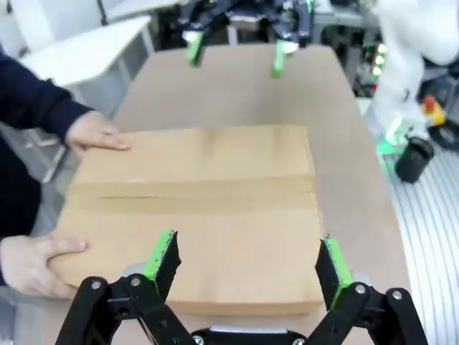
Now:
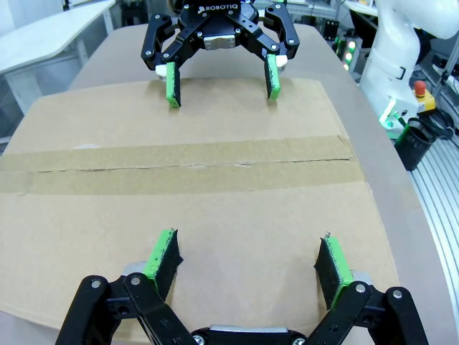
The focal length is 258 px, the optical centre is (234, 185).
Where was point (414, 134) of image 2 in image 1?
[415, 149]
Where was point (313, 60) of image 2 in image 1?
[324, 87]
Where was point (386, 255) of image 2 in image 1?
hidden
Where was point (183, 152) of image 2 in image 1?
[210, 187]
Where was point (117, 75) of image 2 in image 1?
[160, 105]
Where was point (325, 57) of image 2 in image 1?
[336, 82]
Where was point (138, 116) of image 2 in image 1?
[179, 158]
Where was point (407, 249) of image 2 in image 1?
[376, 256]
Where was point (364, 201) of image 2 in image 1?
[323, 224]
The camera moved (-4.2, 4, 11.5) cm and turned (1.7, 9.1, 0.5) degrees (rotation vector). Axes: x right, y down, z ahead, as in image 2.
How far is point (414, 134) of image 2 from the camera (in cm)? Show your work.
Same point in image 1: (415, 149)
Lens distortion: too large to triangulate
Estimated depth ~ 45.1 cm
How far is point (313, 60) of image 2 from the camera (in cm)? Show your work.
Same point in image 1: (324, 87)
Lens distortion: too large to triangulate
Estimated depth ~ 47.0 cm
